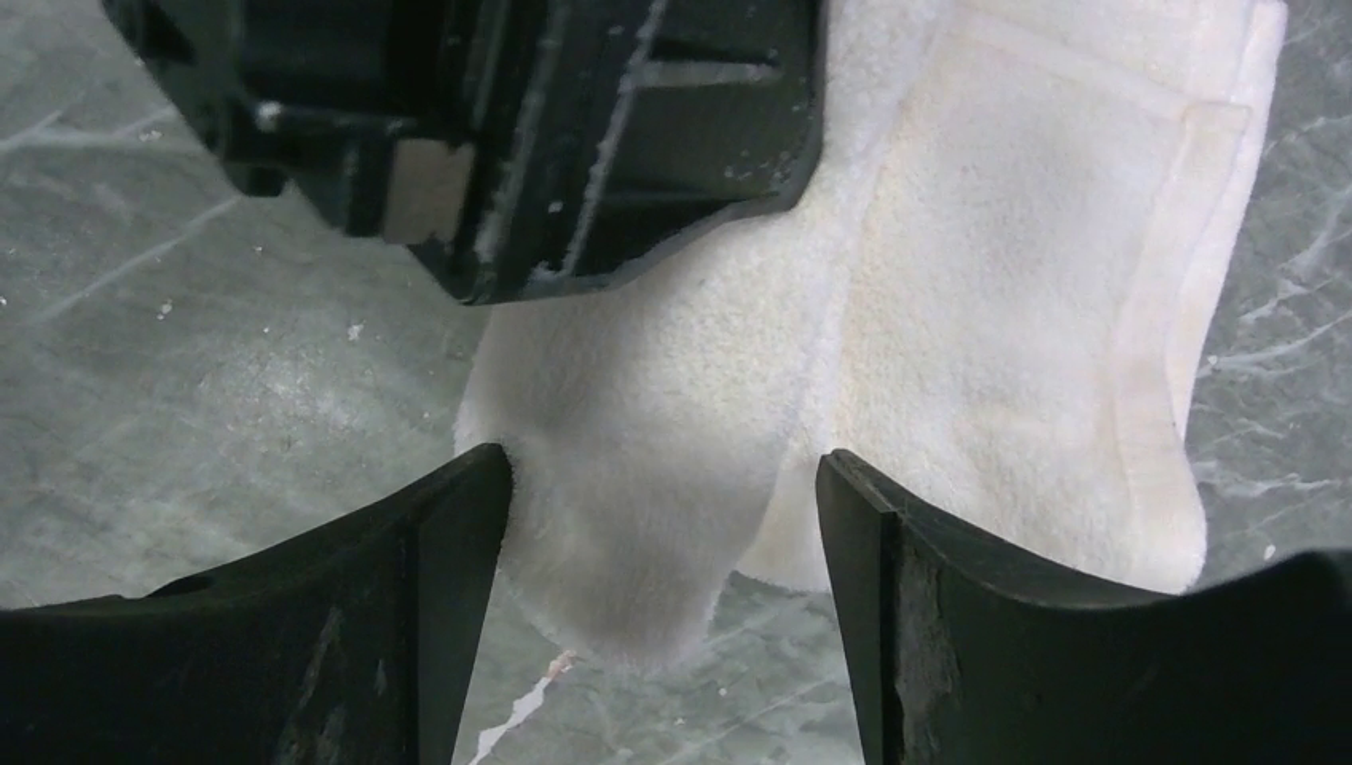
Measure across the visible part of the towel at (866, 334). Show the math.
Real span ≈ 18.0 cm
Edges: (483, 334), (1204, 334)
Span in the image = 1204 − 483 = 721 px
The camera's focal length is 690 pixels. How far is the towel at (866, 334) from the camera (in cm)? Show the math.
Depth = focal length × real span / span in the image = 690 × 18.0 / 721 = 17.2 cm
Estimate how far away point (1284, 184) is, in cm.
19.3
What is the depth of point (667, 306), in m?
0.13
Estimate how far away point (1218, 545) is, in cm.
22.0
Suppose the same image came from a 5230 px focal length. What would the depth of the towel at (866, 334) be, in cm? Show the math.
Depth = focal length × real span / span in the image = 5230 × 18.0 / 721 = 130.6 cm
